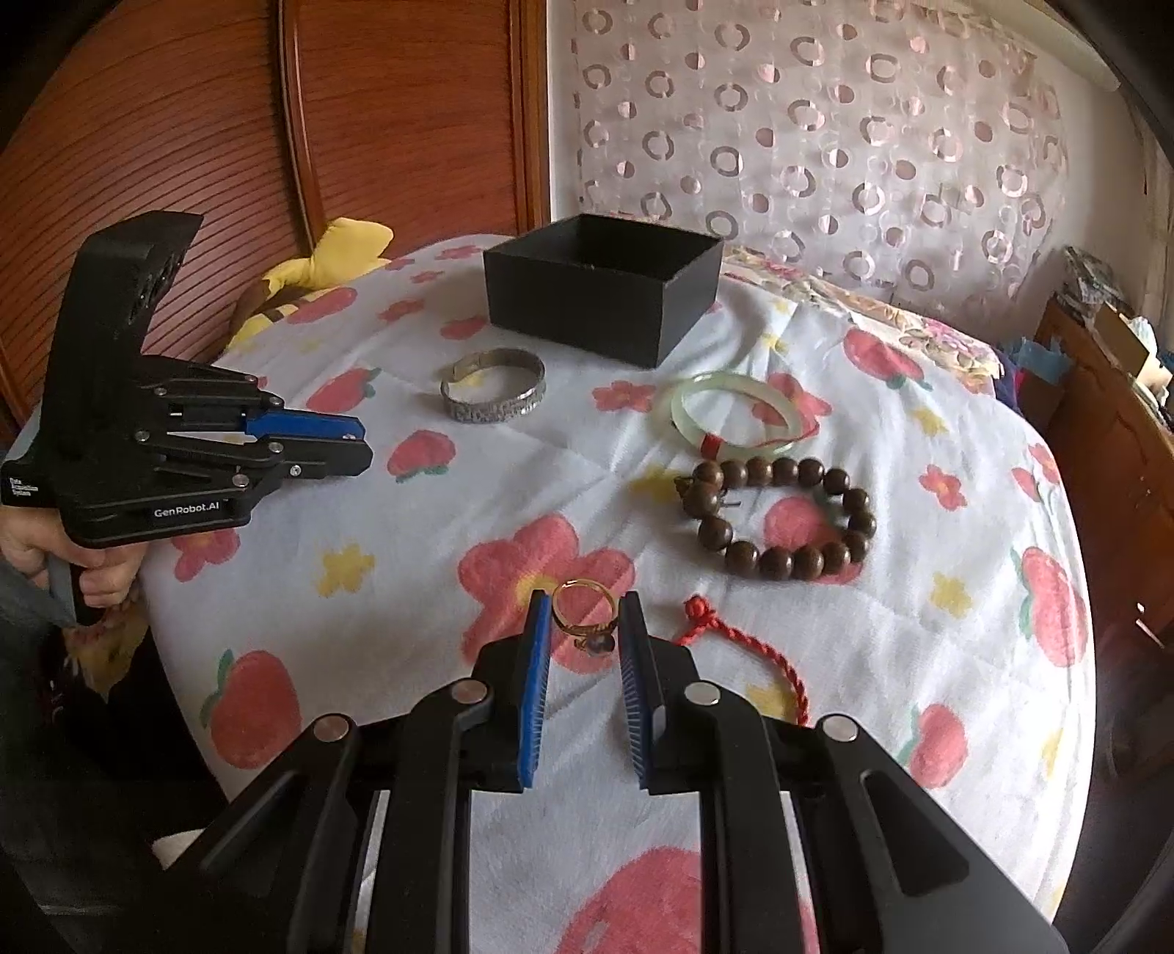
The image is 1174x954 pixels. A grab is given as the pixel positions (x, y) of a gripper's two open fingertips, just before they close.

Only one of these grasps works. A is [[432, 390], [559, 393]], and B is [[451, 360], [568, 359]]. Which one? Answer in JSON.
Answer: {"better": "A", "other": "slips"}

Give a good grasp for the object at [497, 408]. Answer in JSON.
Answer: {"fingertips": [[425, 398], [564, 374]]}

